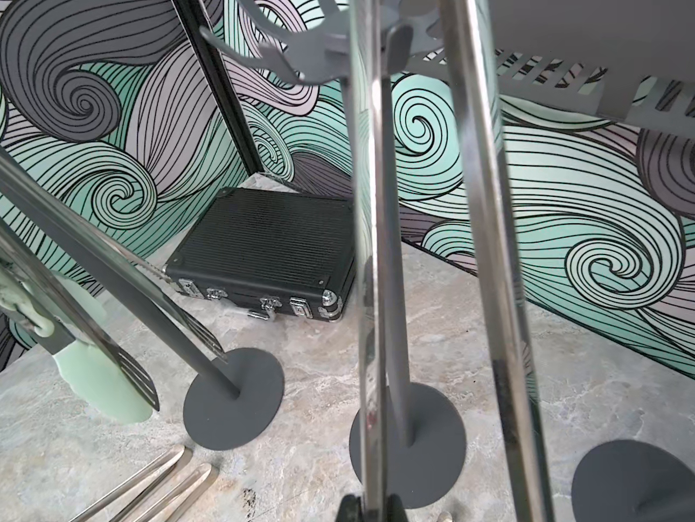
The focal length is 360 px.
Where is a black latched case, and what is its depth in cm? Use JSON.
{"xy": [266, 252], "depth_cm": 58.1}
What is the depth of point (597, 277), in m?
0.477
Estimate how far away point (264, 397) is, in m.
0.498
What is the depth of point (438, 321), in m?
0.546
